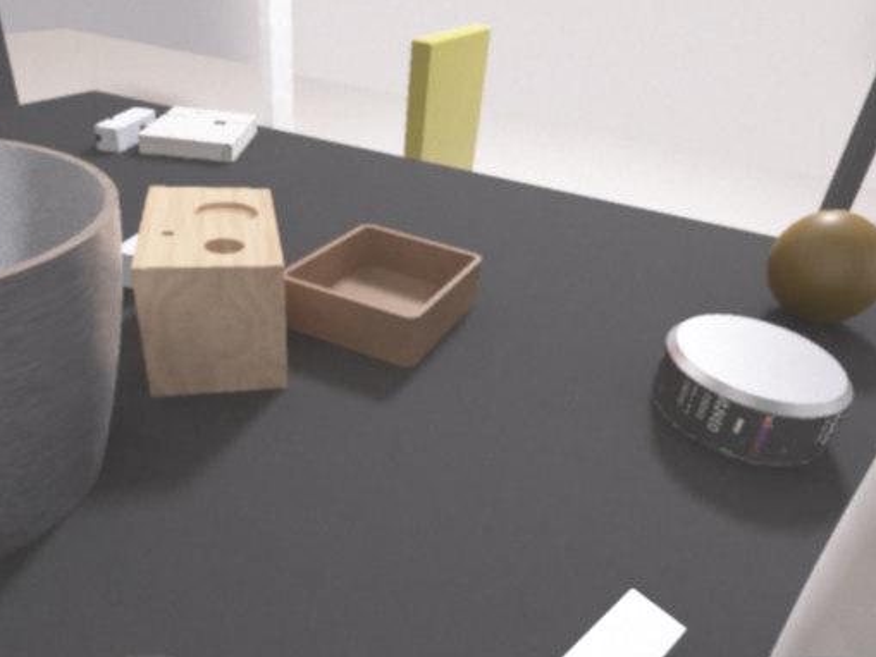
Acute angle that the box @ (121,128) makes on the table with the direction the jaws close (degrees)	88
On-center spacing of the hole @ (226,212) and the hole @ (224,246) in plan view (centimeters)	3.9
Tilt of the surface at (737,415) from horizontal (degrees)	90
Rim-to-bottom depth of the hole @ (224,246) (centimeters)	0.5
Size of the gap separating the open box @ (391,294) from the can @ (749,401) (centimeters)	11.2
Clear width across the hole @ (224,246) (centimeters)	1.7
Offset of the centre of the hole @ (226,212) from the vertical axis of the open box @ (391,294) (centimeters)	8.1
